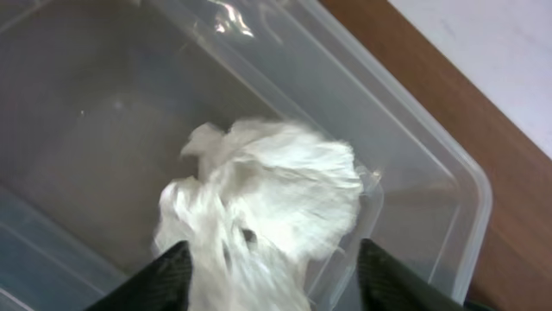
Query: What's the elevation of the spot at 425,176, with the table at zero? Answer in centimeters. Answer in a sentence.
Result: Measured up from the table, the spot at 425,176 is at 8.0 cm.
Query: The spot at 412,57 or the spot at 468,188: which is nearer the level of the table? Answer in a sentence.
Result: The one that's lower is the spot at 412,57.
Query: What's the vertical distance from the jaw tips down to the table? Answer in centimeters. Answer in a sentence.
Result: The fingertips are 13.3 cm off the table.
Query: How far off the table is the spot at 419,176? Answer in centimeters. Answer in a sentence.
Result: Relative to the table, the height of the spot at 419,176 is 7.4 cm.
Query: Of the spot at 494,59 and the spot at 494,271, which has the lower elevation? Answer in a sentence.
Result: The one that's lower is the spot at 494,271.
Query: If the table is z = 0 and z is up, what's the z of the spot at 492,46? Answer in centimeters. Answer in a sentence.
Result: Relative to the table, the height of the spot at 492,46 is 4.8 cm.
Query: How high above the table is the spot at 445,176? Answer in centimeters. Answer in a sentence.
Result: The spot at 445,176 is 9.5 cm above the table.
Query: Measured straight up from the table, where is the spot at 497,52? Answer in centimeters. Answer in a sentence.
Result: Measured up from the table, the spot at 497,52 is at 4.6 cm.
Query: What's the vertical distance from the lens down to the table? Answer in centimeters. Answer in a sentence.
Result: The camera is 22.8 cm above the table.
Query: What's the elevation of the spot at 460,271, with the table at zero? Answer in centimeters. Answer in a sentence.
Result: Relative to the table, the height of the spot at 460,271 is 11.1 cm.
